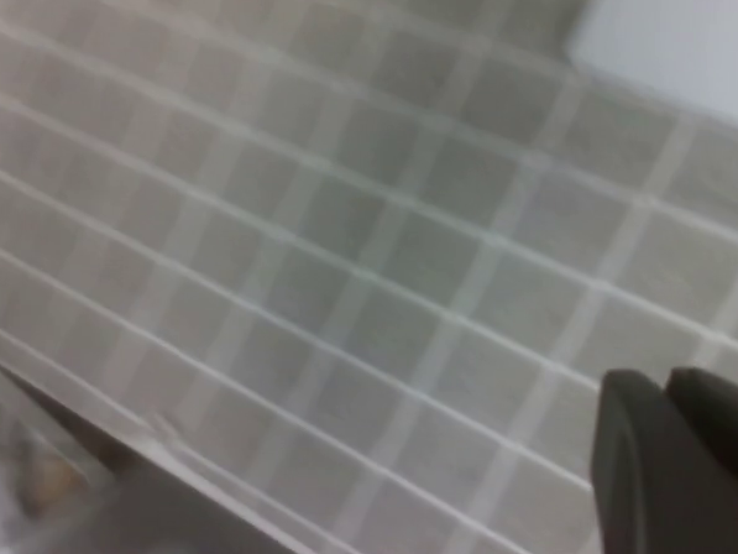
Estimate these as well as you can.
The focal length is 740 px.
the spot at pixel (650, 407) z distance from camera (m): 0.087
deeper object, the spot at pixel (120, 543) vs the spot at pixel (476, 496): spot at pixel (120, 543)
the spot at pixel (603, 281) depth (m): 0.313
the spot at pixel (268, 198) depth value (m): 0.364
